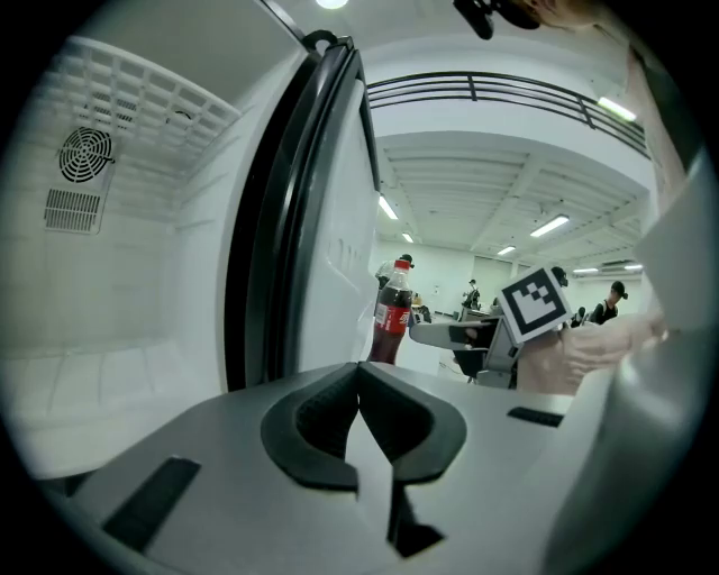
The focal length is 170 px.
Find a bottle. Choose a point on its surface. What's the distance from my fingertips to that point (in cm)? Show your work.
Where the fingertips would meet: pixel (369, 361), depth ≈ 11.0 cm
Bottle: pixel (393, 312), depth ≈ 28.9 cm
Ahead = object depth − fingertip depth = 28.9 − 11.0 = 17.9 cm
Right of the fingertips ≈ 5.4 cm
Down from the fingertips ≈ -0.2 cm
Distance = √(ahead² + right² + down²) = √(17.9² + 5.4² + (-0.2)²) = 18.7 cm
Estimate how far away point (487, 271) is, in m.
4.72
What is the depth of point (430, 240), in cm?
515.7
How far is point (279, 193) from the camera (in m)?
0.10
